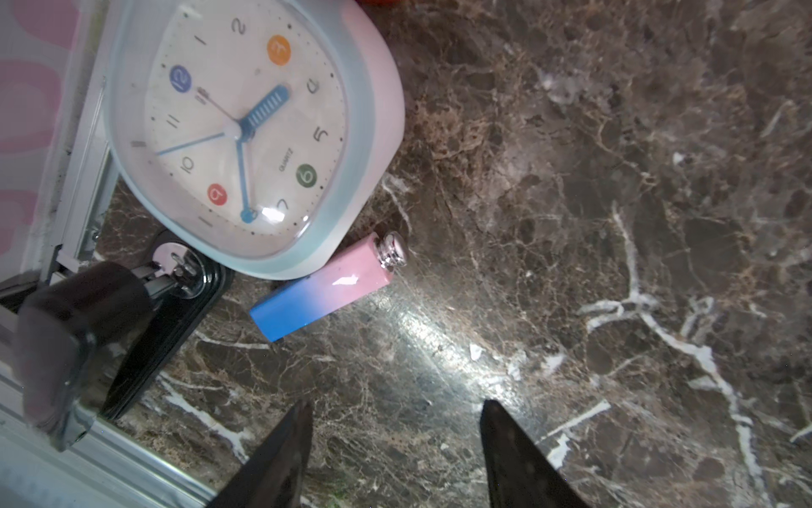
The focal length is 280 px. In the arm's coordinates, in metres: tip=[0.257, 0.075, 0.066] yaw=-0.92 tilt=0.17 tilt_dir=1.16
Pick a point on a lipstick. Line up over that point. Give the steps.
Lipstick: pixel (324, 286)
Going straight down, the gripper lands at: (406, 320)
Offset right in the image ≈ -0.035 m
Offset up in the image ≈ 0.024 m
Image right, in the arm's axes = (cos(yaw), sin(yaw)) = (cos(-0.92), sin(-0.92)) = (0.606, -0.796)
Image up, in the arm's axes = (-sin(yaw), cos(yaw)) = (0.796, 0.606)
Move = offset right × image right + offset up × image up = -0.035 × (0.606, -0.796) + 0.024 × (0.796, 0.606) = (-0.002, 0.042) m
Target = tip + move = (0.257, 0.075) + (-0.002, 0.042) = (0.255, 0.117) m
Distance to move = √((-0.002)² + 0.042²) = 0.042 m
Already lined up (within 0.02 m)? 0.042 ≥ 0.02, so no
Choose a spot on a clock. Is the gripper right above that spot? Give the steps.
Clock: pixel (246, 128)
Going straight down, the gripper lands at: (406, 320)
Offset right in the image ≈ -0.053 m
Offset up in the image ≈ 0.086 m
Image right, in the arm's axes = (cos(yaw), sin(yaw)) = (cos(-0.92), sin(-0.92)) = (0.606, -0.796)
Image up, in the arm's axes = (-sin(yaw), cos(yaw)) = (0.796, 0.606)
Move = offset right × image right + offset up × image up = -0.053 × (0.606, -0.796) + 0.086 × (0.796, 0.606) = (0.036, 0.094) m
Target = tip + move = (0.257, 0.075) + (0.036, 0.094) = (0.293, 0.169) m
Distance to move = √(0.036² + 0.094²) = 0.101 m
Lined up (within 0.02 m)? 0.101 ≥ 0.02, so no
